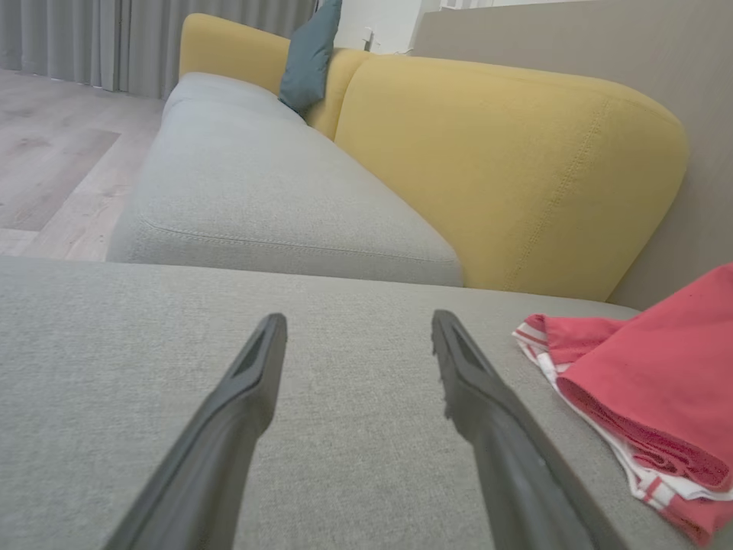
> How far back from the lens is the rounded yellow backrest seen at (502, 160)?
68.9cm
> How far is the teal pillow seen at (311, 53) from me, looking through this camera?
163.4cm
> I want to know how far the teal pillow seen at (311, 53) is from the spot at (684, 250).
155.1cm
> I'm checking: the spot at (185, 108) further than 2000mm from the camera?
No
